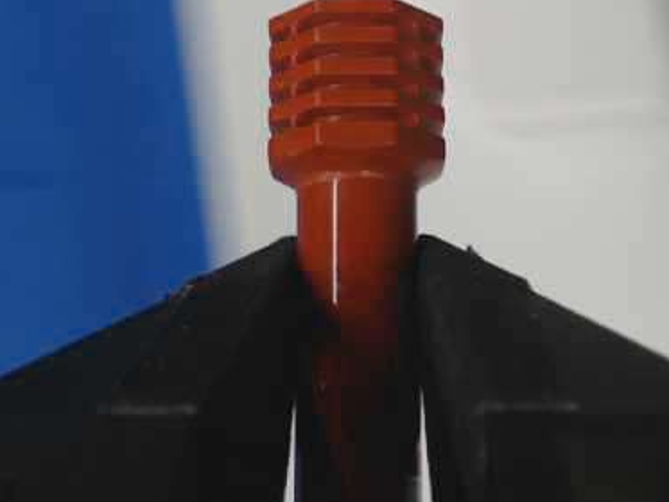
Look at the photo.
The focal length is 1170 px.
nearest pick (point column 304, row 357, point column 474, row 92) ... Point column 304, row 357.
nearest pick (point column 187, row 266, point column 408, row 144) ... Point column 408, row 144.
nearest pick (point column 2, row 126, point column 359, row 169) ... Point column 359, row 169.
